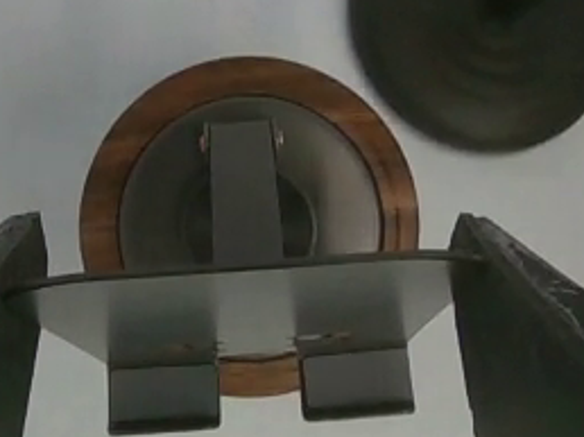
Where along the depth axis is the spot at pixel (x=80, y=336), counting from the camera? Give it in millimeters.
143
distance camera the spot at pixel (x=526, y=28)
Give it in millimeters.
350
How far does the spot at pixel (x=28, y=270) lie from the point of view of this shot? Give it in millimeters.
137
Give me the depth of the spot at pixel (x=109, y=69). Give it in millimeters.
329
